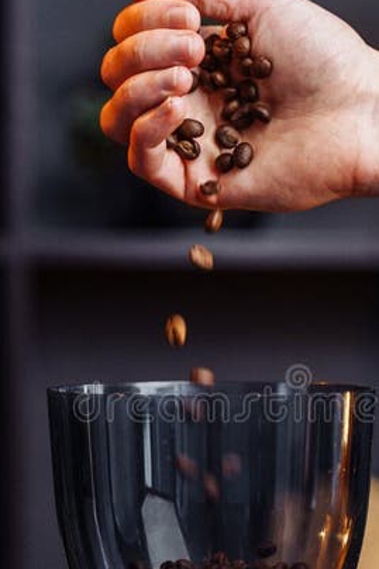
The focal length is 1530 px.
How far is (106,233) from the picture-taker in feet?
6.92

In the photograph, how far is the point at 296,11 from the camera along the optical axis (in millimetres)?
1057

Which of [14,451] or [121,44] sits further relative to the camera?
[14,451]

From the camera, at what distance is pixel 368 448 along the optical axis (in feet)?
2.73

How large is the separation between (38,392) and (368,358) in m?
0.47

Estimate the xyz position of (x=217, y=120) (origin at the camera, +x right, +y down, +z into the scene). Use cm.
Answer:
(2, -12, 111)

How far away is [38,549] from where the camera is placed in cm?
215

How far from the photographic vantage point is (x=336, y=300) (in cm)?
216

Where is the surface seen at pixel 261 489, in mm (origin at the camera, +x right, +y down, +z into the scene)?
(37, 107, 793)

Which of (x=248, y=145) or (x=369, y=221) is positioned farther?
(x=369, y=221)

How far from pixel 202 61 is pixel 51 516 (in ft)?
3.93

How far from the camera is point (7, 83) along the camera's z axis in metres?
1.91

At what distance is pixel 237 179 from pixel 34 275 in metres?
1.05

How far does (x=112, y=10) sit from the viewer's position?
7.13ft

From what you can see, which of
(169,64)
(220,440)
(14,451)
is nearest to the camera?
(220,440)

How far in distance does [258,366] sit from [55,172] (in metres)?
0.39

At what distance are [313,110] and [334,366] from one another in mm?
1085

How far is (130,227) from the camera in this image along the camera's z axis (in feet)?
6.67

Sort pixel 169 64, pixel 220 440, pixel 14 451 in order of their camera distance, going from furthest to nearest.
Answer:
1. pixel 14 451
2. pixel 169 64
3. pixel 220 440

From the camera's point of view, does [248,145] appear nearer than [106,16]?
Yes

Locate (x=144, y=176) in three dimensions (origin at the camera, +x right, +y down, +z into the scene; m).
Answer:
(-0.03, -0.07, 1.06)

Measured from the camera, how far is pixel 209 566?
79 cm

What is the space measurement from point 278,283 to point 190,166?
108 centimetres
